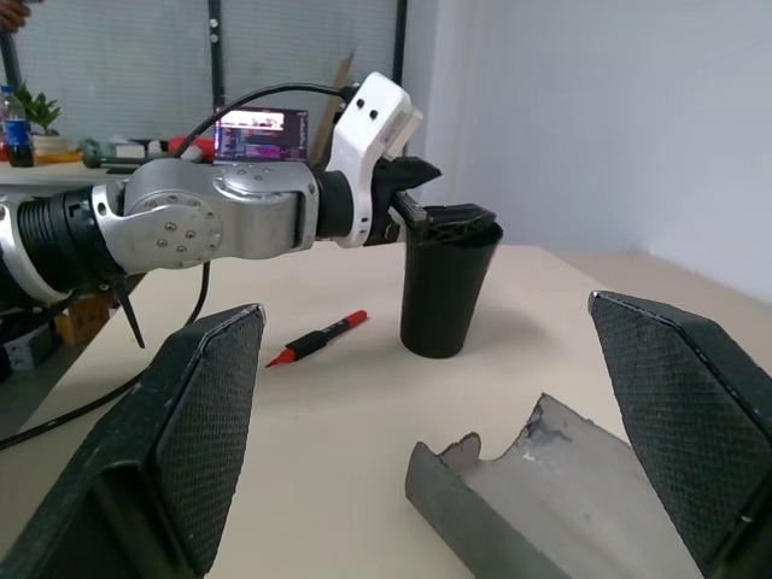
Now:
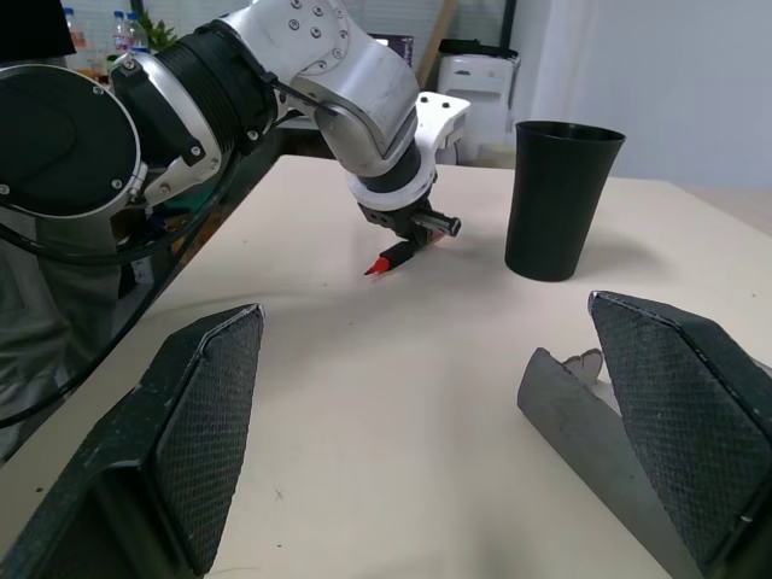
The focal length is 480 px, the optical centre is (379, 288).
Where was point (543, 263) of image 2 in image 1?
[433, 343]
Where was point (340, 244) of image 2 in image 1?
hidden
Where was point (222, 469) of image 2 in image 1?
on the gripper
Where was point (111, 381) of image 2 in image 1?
out of view
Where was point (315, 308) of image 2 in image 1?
hidden
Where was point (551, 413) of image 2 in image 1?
[435, 503]
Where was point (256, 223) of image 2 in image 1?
[145, 317]
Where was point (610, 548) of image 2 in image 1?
out of view
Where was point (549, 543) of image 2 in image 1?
out of view
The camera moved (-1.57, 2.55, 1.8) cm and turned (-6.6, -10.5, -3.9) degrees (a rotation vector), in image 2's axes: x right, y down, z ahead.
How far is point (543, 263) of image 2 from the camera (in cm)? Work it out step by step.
Same point in image 1: (433, 343)
Lens distortion: small
Without the rotation = (433, 343) rotated by (6.6, 10.5, 3.9) degrees = (522, 295)
Disparity in y = 295 - 263 = 32 px
Pixels from centre = 295 - 288 = 7 px
Depth = (focal length * move down - pixels from centre * move ahead) / disparity = (480 * 2.55 - 7 * 1.8) / 32 = (1224 - 12.6) / 32 = 1211.4 / 32 = 37.9 cm
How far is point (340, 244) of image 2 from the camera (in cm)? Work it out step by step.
Same point in image 1: hidden, so can't triangulate
Depth ~ 43.6 cm
